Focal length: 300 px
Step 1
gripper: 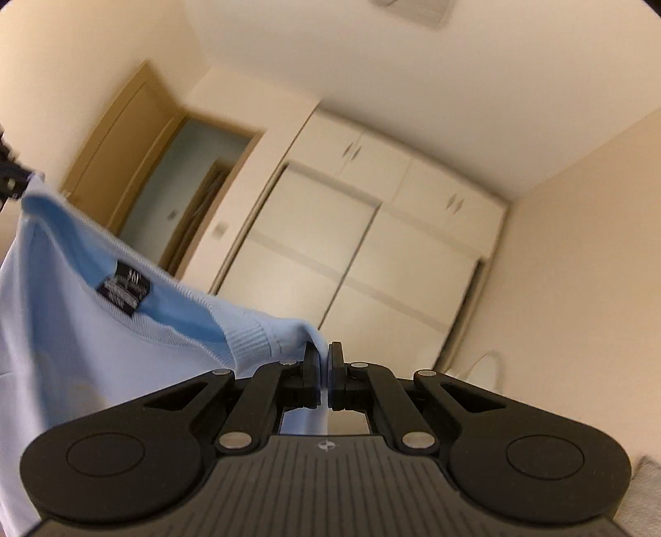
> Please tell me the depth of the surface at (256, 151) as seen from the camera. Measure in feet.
7.8
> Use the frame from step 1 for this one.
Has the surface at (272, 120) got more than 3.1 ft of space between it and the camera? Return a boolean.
true
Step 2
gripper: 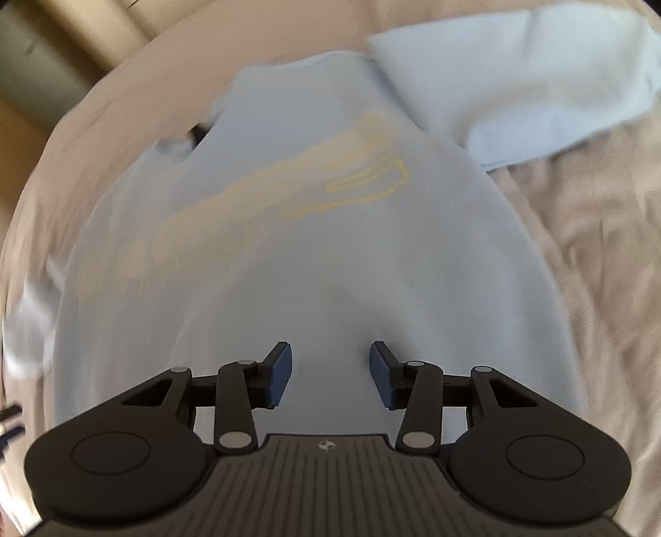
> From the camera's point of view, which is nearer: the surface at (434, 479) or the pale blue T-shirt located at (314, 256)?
surface at (434, 479)
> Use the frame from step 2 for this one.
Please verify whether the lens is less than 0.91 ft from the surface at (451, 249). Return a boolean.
true
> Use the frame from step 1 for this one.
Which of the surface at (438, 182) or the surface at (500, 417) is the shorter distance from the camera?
surface at (500, 417)
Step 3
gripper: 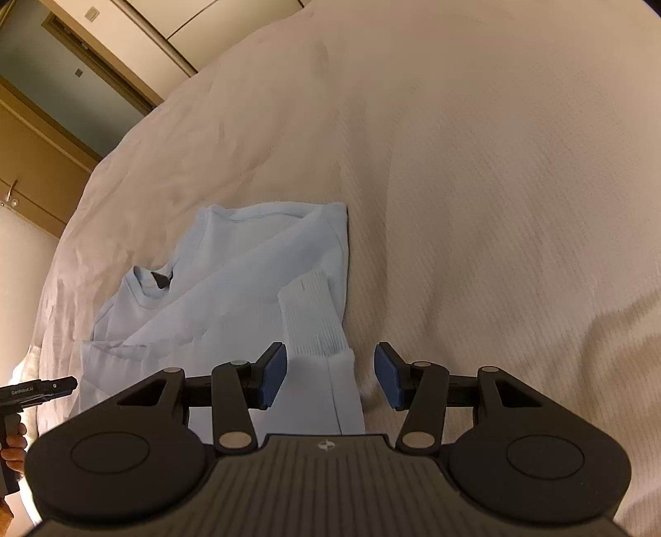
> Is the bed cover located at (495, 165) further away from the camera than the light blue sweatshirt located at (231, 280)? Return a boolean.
false
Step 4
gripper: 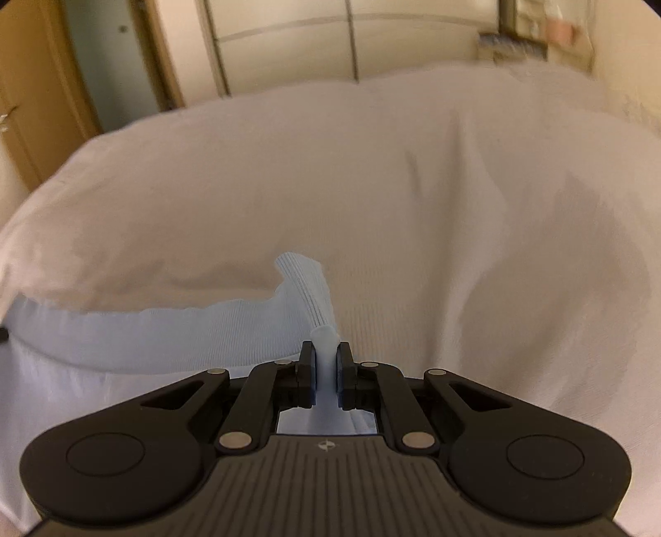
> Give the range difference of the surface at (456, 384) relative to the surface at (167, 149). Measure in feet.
-1.4
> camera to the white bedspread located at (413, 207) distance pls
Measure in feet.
0.9
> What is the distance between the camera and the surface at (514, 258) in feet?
0.7
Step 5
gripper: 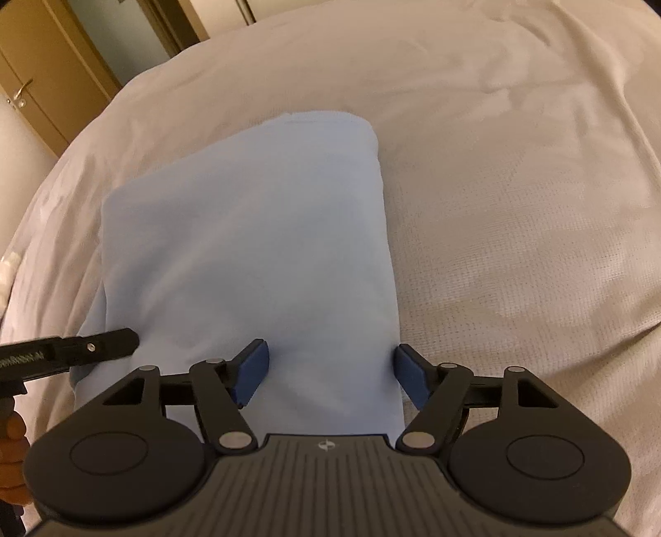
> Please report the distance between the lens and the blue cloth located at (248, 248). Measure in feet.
0.5
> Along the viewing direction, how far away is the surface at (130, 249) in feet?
0.7
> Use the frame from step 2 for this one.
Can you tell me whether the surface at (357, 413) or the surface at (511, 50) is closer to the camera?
surface at (357, 413)
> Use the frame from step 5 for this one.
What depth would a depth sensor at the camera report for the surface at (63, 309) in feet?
0.8
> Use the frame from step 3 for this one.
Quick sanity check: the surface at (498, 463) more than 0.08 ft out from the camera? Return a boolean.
true
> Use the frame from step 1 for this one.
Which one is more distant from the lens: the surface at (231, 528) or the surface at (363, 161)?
surface at (363, 161)
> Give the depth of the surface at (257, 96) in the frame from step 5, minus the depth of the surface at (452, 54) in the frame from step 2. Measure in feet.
0.4
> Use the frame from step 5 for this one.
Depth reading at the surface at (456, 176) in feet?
0.6
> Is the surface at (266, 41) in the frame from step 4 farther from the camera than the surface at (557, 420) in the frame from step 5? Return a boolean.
true
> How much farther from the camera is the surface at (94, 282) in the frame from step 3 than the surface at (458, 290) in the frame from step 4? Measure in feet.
0.9
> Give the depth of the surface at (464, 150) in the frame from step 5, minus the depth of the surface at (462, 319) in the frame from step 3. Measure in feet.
0.1
